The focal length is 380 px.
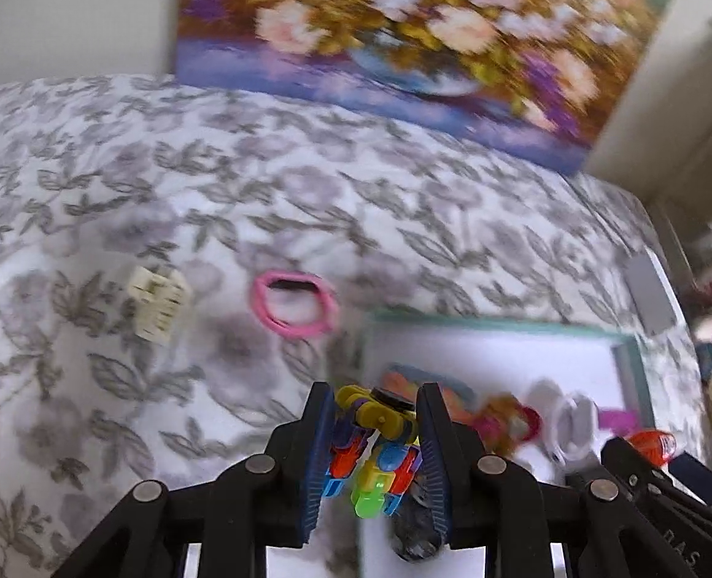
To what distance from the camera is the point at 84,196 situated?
0.993 ft

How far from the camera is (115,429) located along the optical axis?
0.702 feet

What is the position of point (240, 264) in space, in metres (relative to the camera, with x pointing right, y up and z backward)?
(-0.096, 0.021, -0.301)

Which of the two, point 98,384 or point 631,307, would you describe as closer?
point 98,384

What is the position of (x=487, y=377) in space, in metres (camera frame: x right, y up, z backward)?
(0.107, -0.072, -0.290)

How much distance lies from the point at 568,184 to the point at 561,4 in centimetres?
26.1

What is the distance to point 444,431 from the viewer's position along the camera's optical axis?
87 mm

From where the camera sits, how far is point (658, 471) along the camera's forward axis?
0.403 feet

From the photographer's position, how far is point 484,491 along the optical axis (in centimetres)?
6.9

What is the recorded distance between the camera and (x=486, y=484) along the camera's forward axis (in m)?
0.068

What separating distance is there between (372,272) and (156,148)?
274 mm

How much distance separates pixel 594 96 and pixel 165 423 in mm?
584

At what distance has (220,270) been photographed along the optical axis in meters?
0.295

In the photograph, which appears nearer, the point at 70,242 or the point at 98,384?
the point at 98,384

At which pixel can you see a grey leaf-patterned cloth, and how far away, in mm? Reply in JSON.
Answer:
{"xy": [56, 204], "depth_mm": 291}

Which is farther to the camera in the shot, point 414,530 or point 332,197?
point 332,197

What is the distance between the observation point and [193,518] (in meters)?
0.063

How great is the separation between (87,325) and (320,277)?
20.0 centimetres
